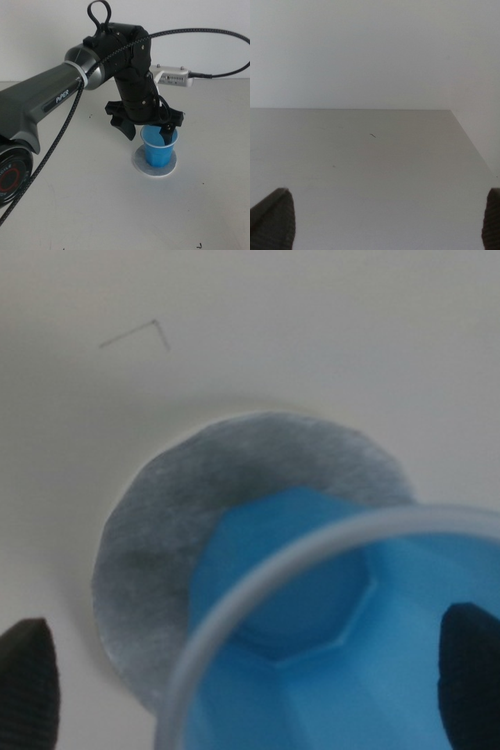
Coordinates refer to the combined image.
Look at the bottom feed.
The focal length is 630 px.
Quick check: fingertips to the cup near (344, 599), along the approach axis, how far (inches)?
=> It's 2.5in.
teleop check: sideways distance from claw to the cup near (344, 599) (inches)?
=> Probably 1.1in to the right.
